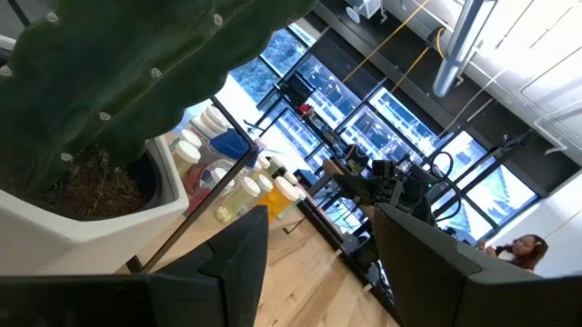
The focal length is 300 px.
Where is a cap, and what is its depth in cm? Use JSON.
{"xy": [185, 149], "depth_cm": 29.0}
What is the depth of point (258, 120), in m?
4.846
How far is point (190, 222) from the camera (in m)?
0.215
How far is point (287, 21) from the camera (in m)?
0.139
